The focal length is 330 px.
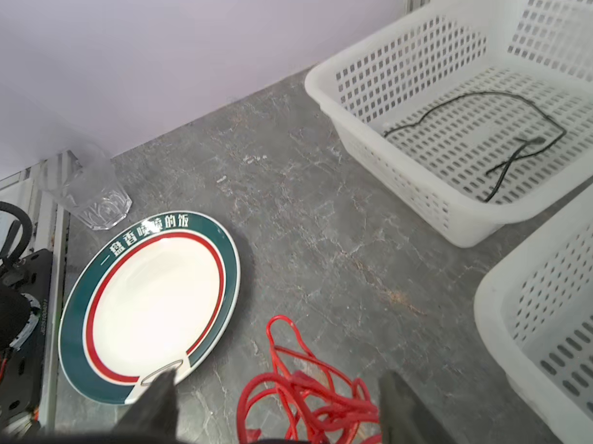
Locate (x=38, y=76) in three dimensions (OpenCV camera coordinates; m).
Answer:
(-0.392, -0.208, 0.459)

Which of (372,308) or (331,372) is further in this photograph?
(372,308)

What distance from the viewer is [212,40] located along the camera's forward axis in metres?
0.53

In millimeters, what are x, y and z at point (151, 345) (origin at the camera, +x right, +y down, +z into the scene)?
(-147, 116, 327)

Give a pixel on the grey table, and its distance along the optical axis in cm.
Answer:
[310, 227], 38.2 cm

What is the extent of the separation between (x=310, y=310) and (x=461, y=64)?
15.53 inches

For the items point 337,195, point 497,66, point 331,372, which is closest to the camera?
point 331,372

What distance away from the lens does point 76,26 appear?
0.44m

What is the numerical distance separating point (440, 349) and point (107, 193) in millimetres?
416

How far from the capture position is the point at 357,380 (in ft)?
0.92

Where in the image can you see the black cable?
(89, 442)

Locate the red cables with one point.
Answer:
(310, 417)

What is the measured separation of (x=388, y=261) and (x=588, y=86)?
33.3 cm

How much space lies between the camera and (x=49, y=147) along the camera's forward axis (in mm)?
534

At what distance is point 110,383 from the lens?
0.30 m

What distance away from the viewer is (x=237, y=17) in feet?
1.74

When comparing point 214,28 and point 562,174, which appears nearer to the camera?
point 562,174

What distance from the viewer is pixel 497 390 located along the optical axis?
0.871 feet

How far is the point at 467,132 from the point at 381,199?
0.14 metres

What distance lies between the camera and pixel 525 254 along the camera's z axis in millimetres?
209
